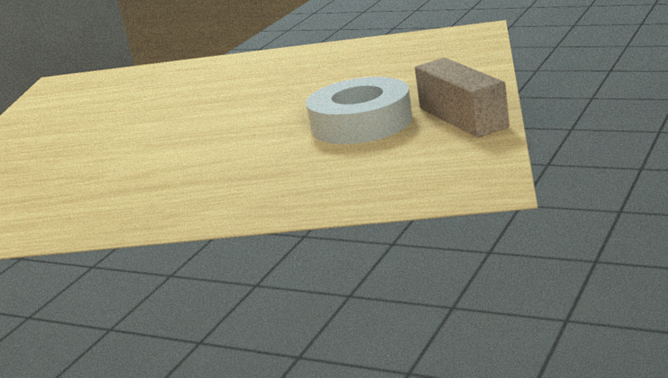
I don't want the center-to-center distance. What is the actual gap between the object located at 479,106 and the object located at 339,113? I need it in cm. ~0.7 cm
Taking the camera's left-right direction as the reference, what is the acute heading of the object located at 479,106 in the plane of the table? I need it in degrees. ~65 deg
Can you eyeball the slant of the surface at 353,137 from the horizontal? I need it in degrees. ~90 deg
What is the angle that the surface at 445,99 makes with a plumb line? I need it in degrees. ~0 deg
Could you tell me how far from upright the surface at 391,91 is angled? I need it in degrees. ~90 deg
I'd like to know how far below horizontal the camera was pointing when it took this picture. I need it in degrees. ~24 deg
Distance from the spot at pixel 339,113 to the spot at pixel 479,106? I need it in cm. ~8.2 cm
